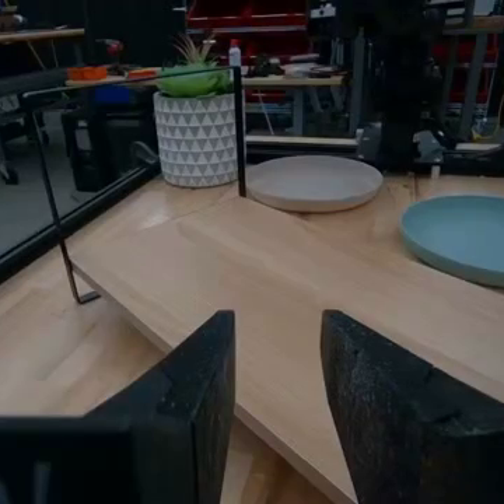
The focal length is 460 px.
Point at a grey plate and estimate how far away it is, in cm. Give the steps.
Pixel: (314, 182)
Opposite edges: (247, 184), (382, 184)
Size in pixels = 382 − 247 = 135 px
Actual size ≈ 18.7 cm
Distance = focal length × actual size / size in pixels = 460 × 18.7 / 135 = 63.7 cm
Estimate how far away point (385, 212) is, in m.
0.558
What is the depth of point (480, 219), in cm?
52.0
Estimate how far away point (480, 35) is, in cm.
246.0
